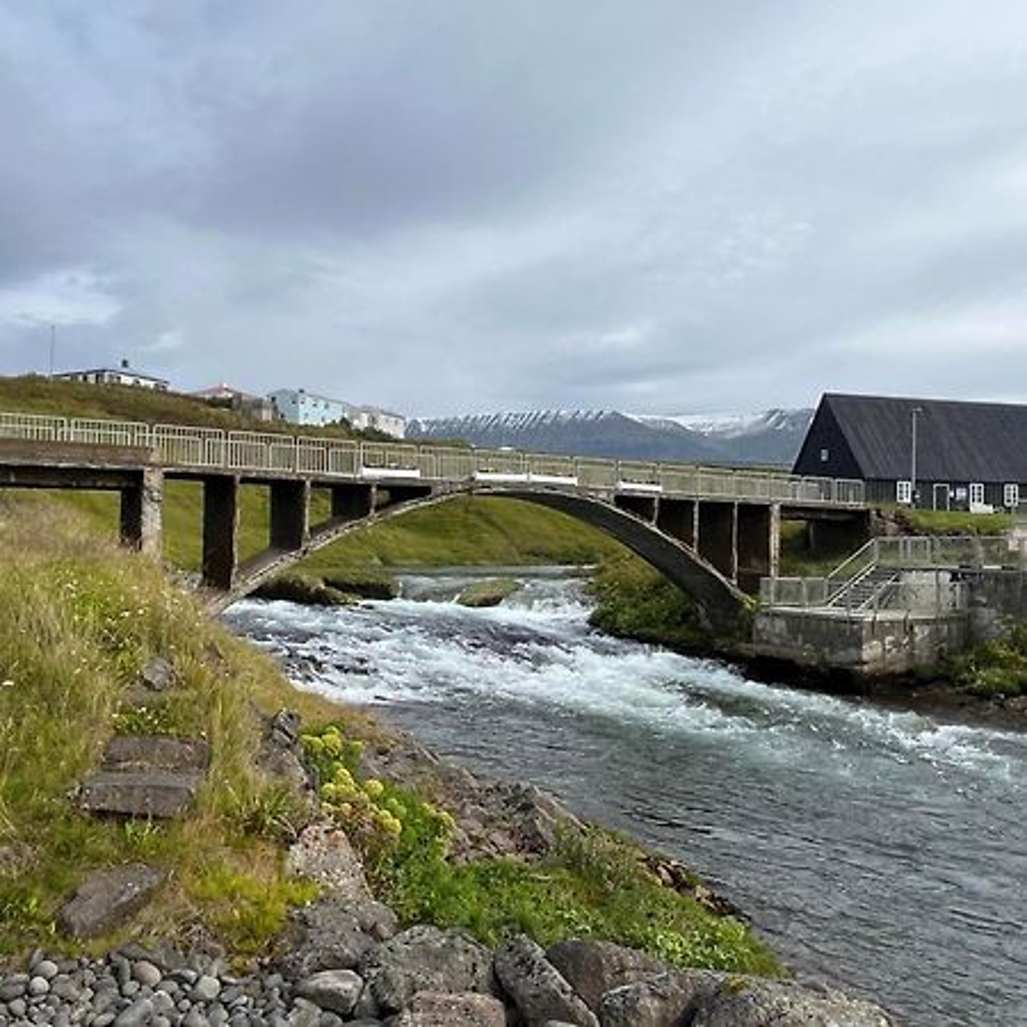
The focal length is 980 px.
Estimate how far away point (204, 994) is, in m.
5.934
